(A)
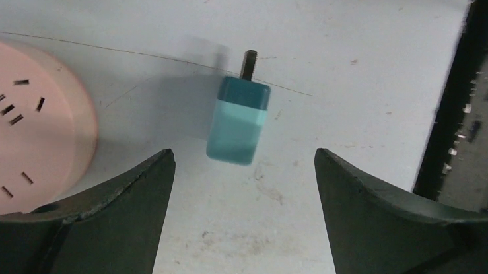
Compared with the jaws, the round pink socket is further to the left in the image.
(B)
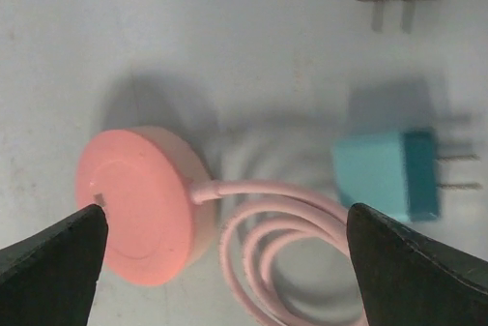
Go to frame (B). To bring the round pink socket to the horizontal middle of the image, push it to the right.
